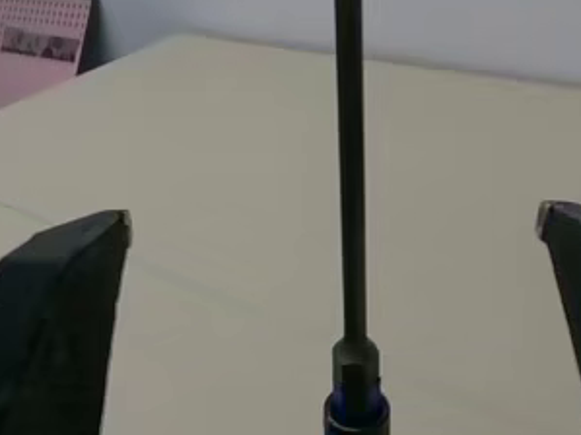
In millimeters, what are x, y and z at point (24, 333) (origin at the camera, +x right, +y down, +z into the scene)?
(-24, 10, 68)

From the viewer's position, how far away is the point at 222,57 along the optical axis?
32.58 inches

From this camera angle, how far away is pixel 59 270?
0.251ft

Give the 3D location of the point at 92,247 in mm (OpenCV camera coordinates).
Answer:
(-22, 3, 85)

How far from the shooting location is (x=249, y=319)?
44.2 cm

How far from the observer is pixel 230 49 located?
849mm

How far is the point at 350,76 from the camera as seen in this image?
10.0 cm

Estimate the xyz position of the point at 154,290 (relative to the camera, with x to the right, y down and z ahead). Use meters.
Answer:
(-0.084, 0.045, 0.474)

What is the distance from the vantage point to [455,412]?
1.208 feet

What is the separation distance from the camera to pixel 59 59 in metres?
1.027

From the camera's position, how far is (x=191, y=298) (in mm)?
463

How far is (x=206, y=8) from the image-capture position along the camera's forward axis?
34.99 inches
